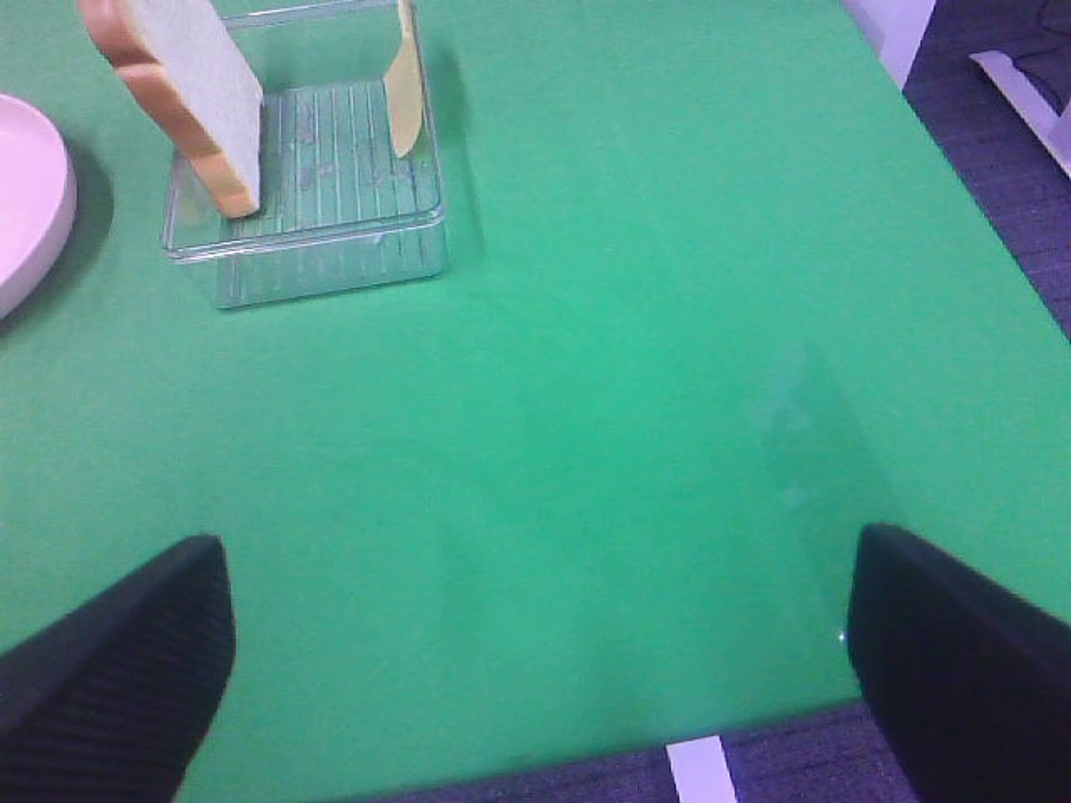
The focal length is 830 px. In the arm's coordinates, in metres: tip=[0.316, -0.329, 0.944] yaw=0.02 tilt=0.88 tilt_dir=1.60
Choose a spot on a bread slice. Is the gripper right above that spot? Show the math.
Bread slice: pixel (173, 51)
Where the gripper would land: (531, 743)
Error right in the image ~ -0.165 m
Error up in the image ~ 0.293 m
Image right, in the arm's axes = (cos(yaw), sin(yaw)) = (cos(0.02), sin(0.02)) = (1.000, 0.020)
Image up, in the arm's axes = (-sin(yaw), cos(yaw)) = (-0.020, 1.000)
Move = error right * image right + error up * image up = -0.165 * (1.000, 0.020) + 0.293 * (-0.020, 1.000) = (-0.171, 0.290) m
New position = tip + move = (0.316, -0.329) + (-0.171, 0.290) = (0.145, -0.039) m
Length of the move = sqrt((-0.171)**2 + 0.290**2) = 0.337 m
Lined up (within 0.02 m)? 0.337 >= 0.02, so no
